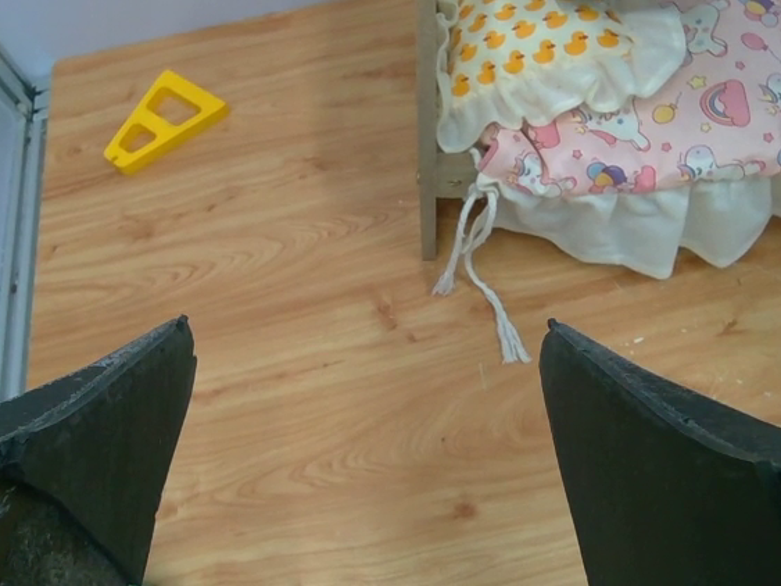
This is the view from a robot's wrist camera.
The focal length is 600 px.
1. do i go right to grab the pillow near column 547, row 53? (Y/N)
Y
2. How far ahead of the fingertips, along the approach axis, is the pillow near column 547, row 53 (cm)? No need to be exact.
around 29 cm
